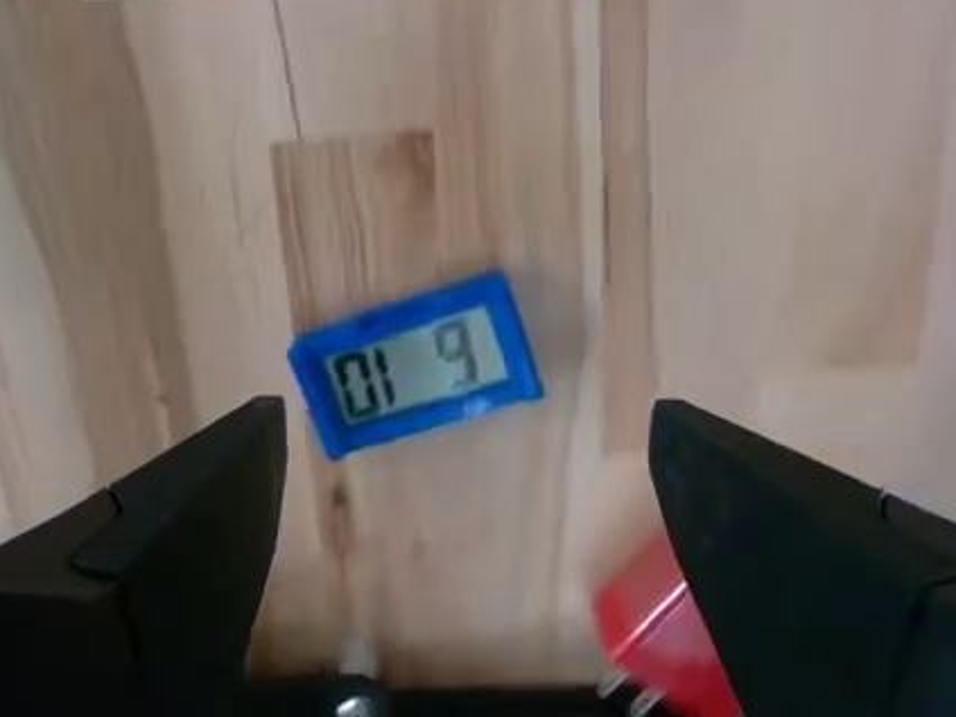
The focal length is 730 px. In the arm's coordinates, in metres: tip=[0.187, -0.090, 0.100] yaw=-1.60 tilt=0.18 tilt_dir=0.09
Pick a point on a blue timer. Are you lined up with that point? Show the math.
Blue timer: pixel (419, 365)
Spot straight below the gripper: (446, 332)
Error right in the image ≈ -0.008 m
Error up in the image ≈ -0.010 m
Image right, in the arm's axes = (cos(yaw), sin(yaw)) = (cos(-1.60), sin(-1.60)) = (-0.029, -1.000)
Image up, in the arm's axes = (-sin(yaw), cos(yaw)) = (1.000, -0.029)
Move = error right × image right + error up × image up = -0.008 × (-0.029, -1.000) + (-0.010) × (1.000, -0.029) = (-0.010, 0.008) m
Goal = tip + move = (0.187, -0.090) + (-0.010, 0.008) = (0.177, -0.082) m
Length of the move = √((-0.010)² + 0.008²) = 0.013 m
Lined up (within 0.02 m)? 0.013 < 0.02, so yes
